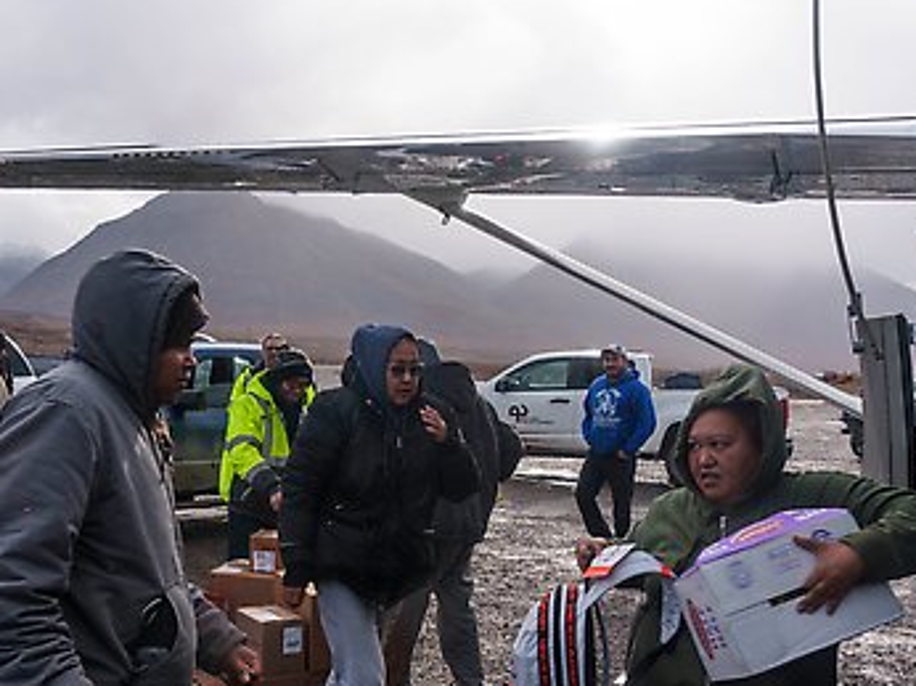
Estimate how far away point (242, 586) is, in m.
5.438
